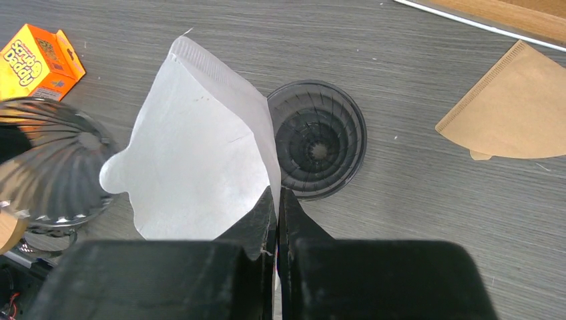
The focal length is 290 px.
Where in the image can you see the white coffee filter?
[193, 160]

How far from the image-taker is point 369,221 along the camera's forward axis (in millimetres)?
304

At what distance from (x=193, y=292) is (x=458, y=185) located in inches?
12.23

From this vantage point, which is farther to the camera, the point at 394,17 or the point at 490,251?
the point at 394,17

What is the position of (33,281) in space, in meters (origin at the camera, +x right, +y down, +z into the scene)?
(-0.375, 0.179, 0.426)

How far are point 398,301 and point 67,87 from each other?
55.6 cm

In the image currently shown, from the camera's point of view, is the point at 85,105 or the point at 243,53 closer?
the point at 243,53

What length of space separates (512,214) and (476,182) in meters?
0.041

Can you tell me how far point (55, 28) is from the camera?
0.475 meters

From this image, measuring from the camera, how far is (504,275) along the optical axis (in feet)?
0.868

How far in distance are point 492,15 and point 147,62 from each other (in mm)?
422

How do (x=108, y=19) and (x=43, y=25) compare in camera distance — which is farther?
(x=43, y=25)

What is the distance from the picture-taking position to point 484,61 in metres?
0.287

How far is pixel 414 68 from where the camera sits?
0.305 m

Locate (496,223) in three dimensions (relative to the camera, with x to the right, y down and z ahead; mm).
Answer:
(201, 59, 270)

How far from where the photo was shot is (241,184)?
14.1 centimetres

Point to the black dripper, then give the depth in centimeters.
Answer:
[319,141], 32.2 centimeters

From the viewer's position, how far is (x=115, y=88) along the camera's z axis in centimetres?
42.5

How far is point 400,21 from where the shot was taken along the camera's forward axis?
1.030 ft
